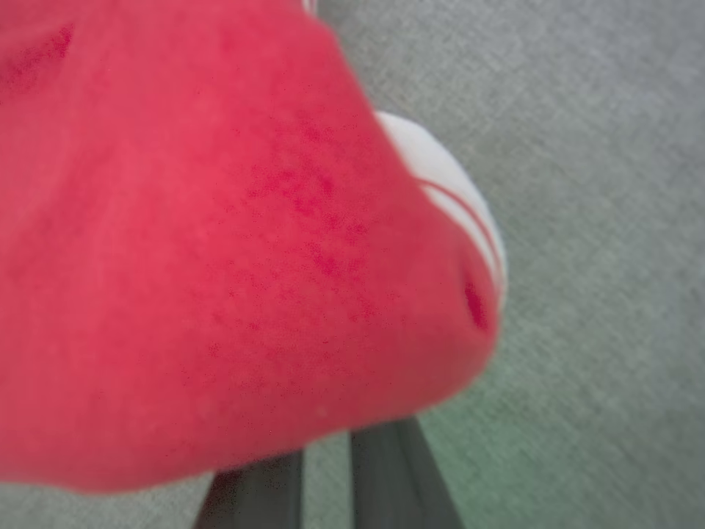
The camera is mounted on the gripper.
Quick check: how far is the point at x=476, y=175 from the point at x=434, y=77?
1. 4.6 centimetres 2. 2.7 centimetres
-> 2
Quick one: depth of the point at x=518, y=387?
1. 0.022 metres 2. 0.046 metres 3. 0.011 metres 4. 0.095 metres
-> 4
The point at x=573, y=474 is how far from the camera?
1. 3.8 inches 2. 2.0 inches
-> 1
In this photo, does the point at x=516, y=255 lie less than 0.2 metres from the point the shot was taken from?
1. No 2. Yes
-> 2
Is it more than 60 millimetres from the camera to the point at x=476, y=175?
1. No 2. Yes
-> 2
